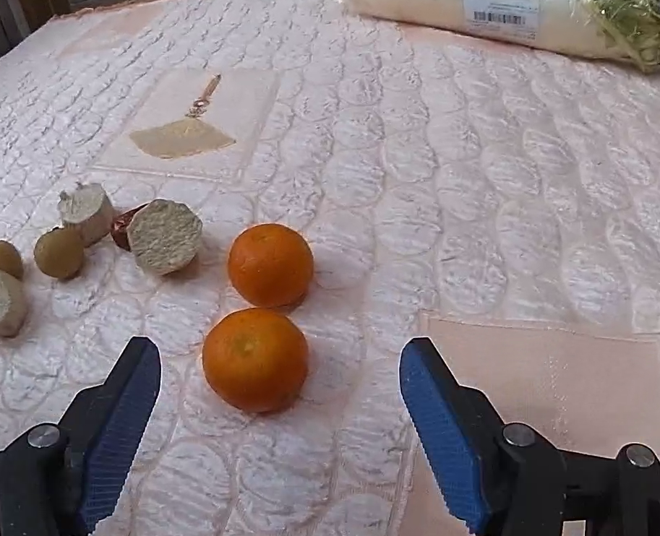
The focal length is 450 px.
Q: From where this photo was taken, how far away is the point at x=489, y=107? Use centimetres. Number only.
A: 25.3
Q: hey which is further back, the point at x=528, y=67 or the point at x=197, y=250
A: point at x=528, y=67
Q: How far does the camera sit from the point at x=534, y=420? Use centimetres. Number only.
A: 13.3
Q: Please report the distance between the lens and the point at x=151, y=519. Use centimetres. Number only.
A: 11.7
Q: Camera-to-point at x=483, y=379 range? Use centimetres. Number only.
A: 14.5
